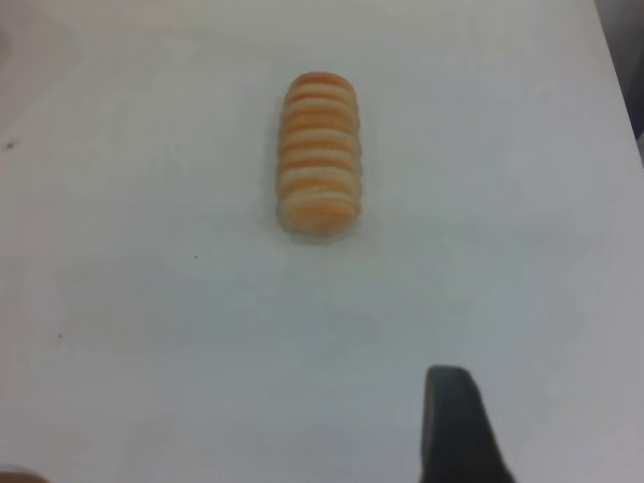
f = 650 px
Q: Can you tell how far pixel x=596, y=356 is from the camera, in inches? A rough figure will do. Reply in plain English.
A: I'd say 18 inches.
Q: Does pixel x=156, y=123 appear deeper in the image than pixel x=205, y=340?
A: Yes
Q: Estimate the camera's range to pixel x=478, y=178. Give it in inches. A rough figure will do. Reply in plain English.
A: Close to 21 inches.
